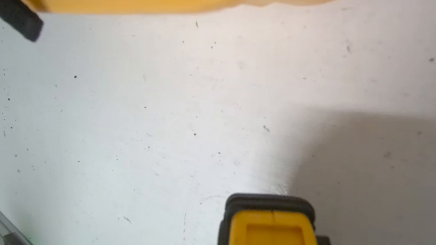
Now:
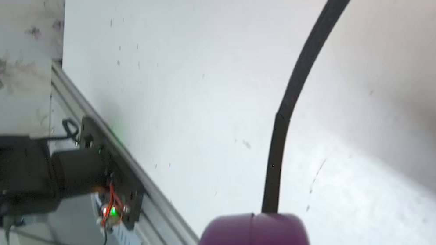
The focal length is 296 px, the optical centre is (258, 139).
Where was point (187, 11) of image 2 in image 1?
[52, 102]
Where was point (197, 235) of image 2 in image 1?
out of view
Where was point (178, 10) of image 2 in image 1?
[47, 104]
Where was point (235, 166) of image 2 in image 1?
out of view
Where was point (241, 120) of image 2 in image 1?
[117, 196]
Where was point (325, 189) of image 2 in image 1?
out of view
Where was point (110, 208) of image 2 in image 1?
out of view
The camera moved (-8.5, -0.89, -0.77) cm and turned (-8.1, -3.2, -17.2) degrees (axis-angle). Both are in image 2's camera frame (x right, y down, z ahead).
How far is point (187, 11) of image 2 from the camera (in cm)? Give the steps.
Same point in image 1: (52, 102)
Lens distortion: small, but non-square pixels can throw off triangulation
Depth by eye ≈ 28.1 cm
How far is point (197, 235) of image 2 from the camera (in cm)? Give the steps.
Same point in image 1: out of view, so can't triangulate
Depth by eye ≈ 30.0 cm
